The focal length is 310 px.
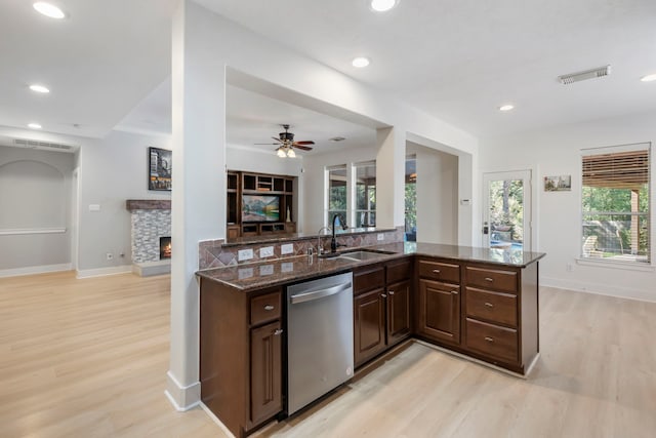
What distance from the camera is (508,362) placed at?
95.3 inches

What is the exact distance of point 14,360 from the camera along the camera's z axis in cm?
263

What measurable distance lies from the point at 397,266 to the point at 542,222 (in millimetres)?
3940

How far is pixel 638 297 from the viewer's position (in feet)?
14.6

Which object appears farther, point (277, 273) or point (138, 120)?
point (138, 120)

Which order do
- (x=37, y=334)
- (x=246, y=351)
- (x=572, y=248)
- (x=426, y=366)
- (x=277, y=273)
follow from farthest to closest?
(x=572, y=248)
(x=37, y=334)
(x=426, y=366)
(x=277, y=273)
(x=246, y=351)

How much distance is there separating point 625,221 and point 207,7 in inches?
237

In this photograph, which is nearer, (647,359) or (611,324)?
(647,359)

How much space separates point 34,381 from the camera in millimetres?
2336

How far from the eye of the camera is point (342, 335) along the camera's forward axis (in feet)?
7.09

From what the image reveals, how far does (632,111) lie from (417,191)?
11.1ft

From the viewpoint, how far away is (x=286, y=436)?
177 centimetres

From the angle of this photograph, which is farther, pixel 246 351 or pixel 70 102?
pixel 70 102

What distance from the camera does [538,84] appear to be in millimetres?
3400

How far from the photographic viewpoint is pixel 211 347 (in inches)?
75.5

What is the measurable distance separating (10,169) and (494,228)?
913cm

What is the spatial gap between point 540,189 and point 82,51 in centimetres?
641

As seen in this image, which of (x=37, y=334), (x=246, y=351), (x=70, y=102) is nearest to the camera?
(x=246, y=351)

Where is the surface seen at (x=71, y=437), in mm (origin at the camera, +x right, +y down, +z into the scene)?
(-1467, 1248, 1761)

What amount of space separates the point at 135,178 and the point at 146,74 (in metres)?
3.68

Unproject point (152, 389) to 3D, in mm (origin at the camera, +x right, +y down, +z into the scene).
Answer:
(-1271, 1231, 2229)

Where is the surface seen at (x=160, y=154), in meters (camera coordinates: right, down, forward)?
(-3.49, -1.34, 6.41)

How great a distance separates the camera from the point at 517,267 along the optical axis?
2326 millimetres
